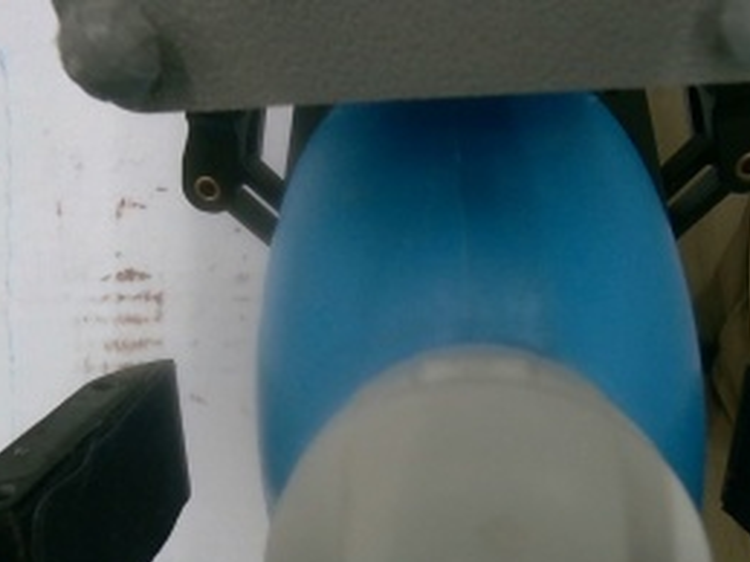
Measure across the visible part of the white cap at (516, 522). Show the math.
Real size: about 4.5 cm
Edges: (273, 522), (699, 522)
Apparent size = 699 - 273 = 426 px
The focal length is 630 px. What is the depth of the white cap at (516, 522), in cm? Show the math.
Depth = focal length * real size / apparent size = 630 * 4.5 / 426 = 6.7 cm
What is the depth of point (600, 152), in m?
0.085
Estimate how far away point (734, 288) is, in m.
0.389
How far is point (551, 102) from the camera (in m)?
0.084
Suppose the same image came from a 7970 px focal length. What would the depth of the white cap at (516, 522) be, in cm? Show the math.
Depth = focal length * real size / apparent size = 7970 * 4.5 / 426 = 84.2 cm
